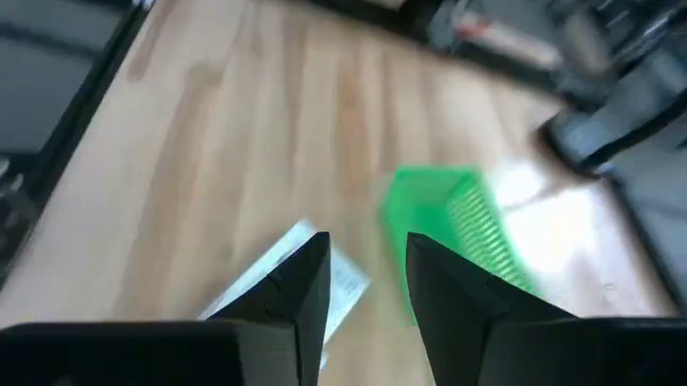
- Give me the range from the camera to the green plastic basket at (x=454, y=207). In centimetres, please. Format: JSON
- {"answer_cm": 40.0}
